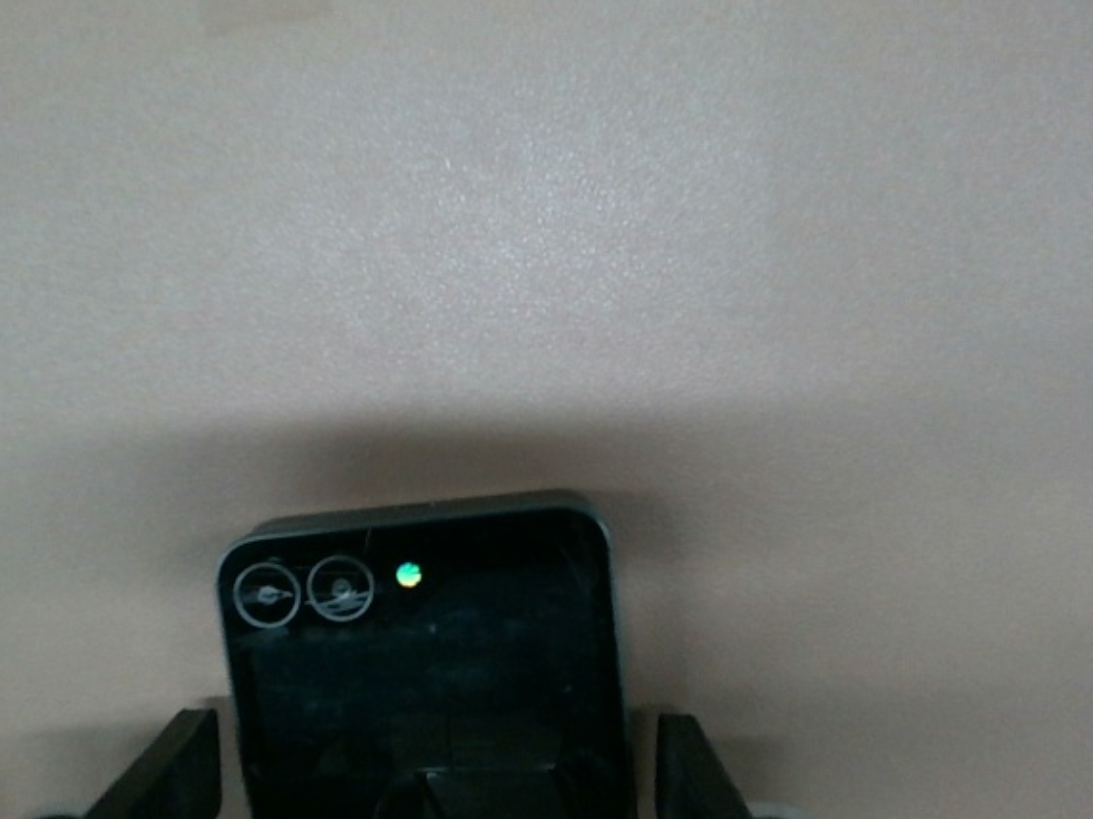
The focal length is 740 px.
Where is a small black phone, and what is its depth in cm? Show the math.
Position in the image: (423, 651)
Edge pixels: (238, 731), (620, 693)
Apparent size = √((620 − 238)² + (731 − 693)²) = 384 px
Physical size ≈ 7.1 cm
Distance from the camera = focal length × physical size ÷ apparent size = 740 × 7.1 ÷ 384 = 13.7 cm
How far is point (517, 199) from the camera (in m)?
0.14
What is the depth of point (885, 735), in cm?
15.1
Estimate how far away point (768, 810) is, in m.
0.15
